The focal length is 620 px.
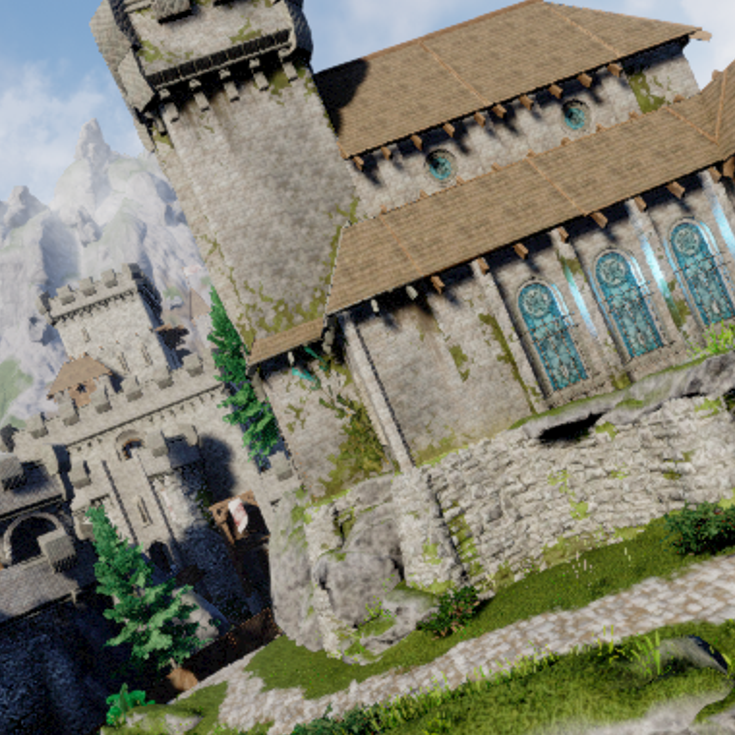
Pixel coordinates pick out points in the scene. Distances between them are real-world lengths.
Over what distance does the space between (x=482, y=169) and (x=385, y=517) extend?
14.2 meters

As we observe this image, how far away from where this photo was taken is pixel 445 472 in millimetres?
19775

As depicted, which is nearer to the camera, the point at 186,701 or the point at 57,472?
the point at 186,701

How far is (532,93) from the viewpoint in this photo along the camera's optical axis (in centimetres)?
2619

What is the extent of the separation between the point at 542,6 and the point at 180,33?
53.3 ft

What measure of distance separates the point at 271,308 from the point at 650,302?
44.3 ft

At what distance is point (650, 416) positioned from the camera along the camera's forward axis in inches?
678

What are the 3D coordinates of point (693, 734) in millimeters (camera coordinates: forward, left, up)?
(7549, -4210, -4756)

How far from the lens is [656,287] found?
73.0 ft

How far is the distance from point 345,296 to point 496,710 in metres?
14.1

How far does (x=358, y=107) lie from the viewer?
26.7 m

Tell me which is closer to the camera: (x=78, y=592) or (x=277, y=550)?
(x=277, y=550)

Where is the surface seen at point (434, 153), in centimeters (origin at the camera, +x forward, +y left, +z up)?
(2564, -259, 823)

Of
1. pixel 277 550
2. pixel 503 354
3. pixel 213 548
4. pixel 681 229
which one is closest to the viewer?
pixel 503 354

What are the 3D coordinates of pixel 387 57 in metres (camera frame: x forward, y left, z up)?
(29.07, -0.85, 13.41)

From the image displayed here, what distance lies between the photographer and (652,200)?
22791mm

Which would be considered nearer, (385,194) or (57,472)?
(385,194)

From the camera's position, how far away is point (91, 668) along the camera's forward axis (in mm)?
32061

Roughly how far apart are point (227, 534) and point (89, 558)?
18572 millimetres

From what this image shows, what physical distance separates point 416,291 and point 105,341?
5794 centimetres

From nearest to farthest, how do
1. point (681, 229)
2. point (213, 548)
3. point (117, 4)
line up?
point (681, 229) < point (117, 4) < point (213, 548)

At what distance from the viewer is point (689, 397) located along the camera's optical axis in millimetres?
16160

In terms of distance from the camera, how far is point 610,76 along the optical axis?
26.7 m
